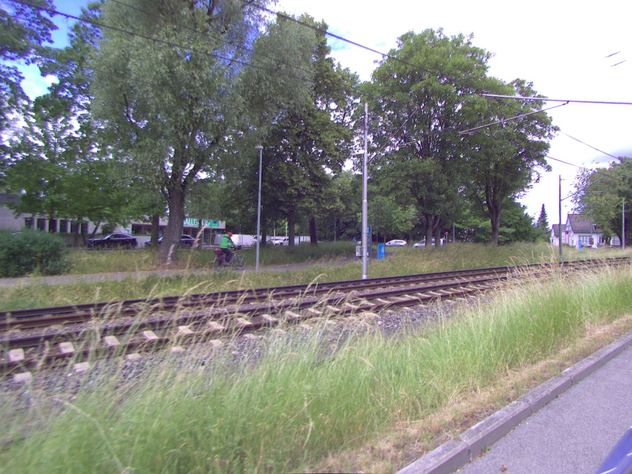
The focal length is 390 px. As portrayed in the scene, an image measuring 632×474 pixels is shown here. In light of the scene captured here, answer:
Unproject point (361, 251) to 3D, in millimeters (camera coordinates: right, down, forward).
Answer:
(2279, 677, 19418)

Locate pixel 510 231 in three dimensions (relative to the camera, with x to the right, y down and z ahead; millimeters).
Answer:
(30366, -796, 60320)

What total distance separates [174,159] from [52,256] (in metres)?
6.58

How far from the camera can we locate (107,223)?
4258 cm

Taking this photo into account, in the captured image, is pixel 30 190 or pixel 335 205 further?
pixel 30 190

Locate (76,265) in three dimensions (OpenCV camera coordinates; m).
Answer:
(-10.49, 1.19, 17.58)

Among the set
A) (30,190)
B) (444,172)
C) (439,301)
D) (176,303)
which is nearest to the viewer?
(176,303)

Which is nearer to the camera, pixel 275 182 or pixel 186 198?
pixel 186 198

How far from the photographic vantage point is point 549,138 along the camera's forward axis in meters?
33.1

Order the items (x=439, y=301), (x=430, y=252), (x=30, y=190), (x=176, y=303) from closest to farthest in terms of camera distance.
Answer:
(x=176, y=303) → (x=439, y=301) → (x=430, y=252) → (x=30, y=190)

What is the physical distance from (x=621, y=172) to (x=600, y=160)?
282cm

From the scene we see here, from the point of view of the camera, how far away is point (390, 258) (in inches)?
980

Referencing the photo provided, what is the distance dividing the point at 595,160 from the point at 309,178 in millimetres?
44926

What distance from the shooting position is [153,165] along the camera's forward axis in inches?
712

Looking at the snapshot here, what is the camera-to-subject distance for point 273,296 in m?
11.5

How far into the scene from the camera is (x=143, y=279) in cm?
1503

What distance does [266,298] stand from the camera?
11.4 metres

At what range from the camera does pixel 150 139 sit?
59.2 feet

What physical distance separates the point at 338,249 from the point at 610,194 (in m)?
38.3

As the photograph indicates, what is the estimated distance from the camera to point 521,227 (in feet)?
197

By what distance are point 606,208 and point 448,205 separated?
3324 centimetres

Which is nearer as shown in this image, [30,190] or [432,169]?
[432,169]

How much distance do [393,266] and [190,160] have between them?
12886 mm
